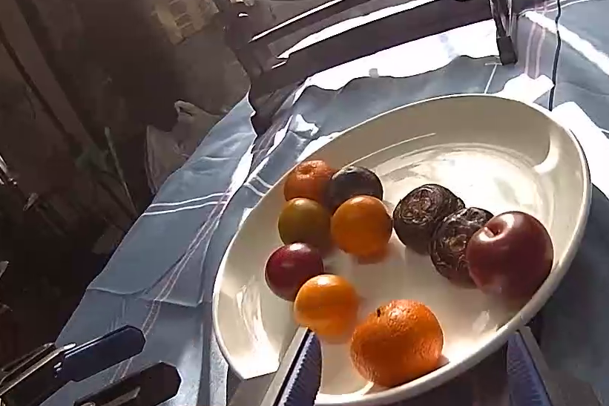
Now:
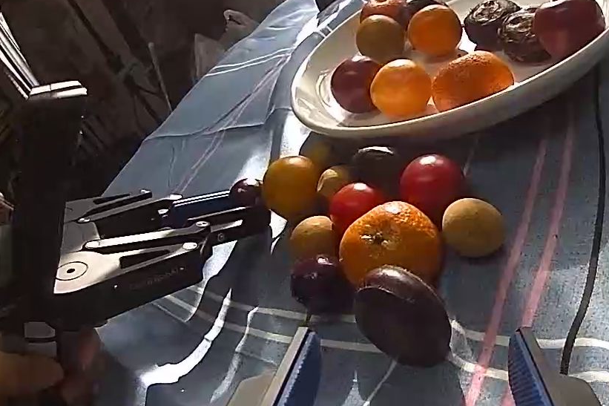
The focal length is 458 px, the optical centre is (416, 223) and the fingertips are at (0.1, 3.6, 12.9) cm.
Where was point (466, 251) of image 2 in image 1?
out of view
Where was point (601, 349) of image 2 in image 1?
out of view
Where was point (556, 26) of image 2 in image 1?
[494, 267]
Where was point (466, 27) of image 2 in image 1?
[395, 224]
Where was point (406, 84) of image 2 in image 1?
[331, 308]
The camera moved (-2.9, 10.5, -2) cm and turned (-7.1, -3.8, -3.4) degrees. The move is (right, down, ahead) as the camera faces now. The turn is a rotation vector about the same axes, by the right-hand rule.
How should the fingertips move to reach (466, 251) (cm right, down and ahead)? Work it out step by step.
Same point in image 1: out of view, so can't triangulate
Estimated depth: about 18.8 cm
Right of the camera = (x - centre x) * depth / focal length = (466 - 416) * 18.8 / 458 = 2.1 cm
Down from the camera = (y - centre y) * depth / focal length = (251 - 223) * 18.8 / 458 = 1.1 cm
From the fingertips = (right, down, depth) - fingertips = (2.1, 1.1, 18.8) - (0.1, 3.6, 12.9) = (2.0, -2.5, 5.9) cm
Would closing now pinch that exact spot? no
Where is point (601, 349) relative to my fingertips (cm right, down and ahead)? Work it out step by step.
Same point in image 1: out of view, so can't triangulate
Estimated depth: about 13.8 cm
Right of the camera: about 6.1 cm
Down from the camera: about 4.2 cm
From the fingertips = (right, down, depth) - fingertips = (6.1, 4.2, 13.8) - (0.1, 3.6, 12.9) = (6.0, 0.6, 0.9) cm
Would closing now pinch that exact spot? no
